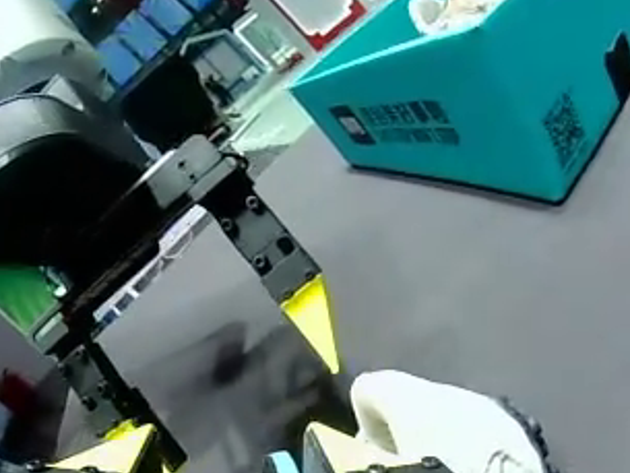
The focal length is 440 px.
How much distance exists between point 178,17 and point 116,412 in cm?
737.2

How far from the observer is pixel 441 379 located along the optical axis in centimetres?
25.3

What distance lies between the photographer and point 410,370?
27.5 cm

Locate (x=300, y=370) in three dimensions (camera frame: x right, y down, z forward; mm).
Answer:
(-10, 109, 348)

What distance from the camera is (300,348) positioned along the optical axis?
37.4cm

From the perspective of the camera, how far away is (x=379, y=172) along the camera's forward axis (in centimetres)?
54.2

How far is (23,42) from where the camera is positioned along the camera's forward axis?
16.5 cm

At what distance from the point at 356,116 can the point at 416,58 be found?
16.8 centimetres

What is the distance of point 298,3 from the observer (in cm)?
631.8

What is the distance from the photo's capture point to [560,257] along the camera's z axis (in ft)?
0.84

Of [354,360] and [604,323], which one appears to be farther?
[354,360]

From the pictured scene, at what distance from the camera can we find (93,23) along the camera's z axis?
574.1cm

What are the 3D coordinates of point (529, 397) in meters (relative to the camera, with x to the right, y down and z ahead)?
(0.118, 0.081, 0.202)

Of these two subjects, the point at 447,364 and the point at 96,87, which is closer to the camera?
the point at 96,87

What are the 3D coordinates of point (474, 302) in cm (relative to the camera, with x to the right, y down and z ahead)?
(10.9, 4.2, 28.2)

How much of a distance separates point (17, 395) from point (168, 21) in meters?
5.89

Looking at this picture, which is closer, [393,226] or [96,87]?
[96,87]

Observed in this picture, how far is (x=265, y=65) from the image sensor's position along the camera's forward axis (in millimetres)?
6697

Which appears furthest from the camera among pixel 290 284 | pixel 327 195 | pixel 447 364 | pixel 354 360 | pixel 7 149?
pixel 327 195

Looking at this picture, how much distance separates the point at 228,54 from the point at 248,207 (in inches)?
282.96

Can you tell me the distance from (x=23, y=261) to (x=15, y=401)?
4.98 m

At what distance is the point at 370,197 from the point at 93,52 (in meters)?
0.35

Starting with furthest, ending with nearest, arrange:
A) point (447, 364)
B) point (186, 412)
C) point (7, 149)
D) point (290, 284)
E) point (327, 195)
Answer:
point (327, 195) > point (186, 412) > point (447, 364) > point (290, 284) > point (7, 149)
